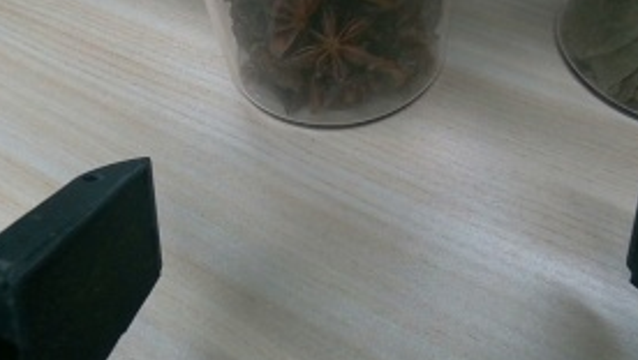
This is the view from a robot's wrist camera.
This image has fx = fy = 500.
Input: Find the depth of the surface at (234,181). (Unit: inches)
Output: Depth: 5.1 inches.
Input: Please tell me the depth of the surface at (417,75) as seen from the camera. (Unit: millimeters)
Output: Approximately 128 millimeters.
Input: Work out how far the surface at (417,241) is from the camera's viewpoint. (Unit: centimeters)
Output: That's 11.6 centimeters.
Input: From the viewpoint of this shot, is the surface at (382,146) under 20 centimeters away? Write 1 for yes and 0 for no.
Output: 1
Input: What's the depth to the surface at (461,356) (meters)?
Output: About 0.102 meters from the camera.
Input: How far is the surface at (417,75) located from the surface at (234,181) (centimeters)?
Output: roughly 5.4 centimeters
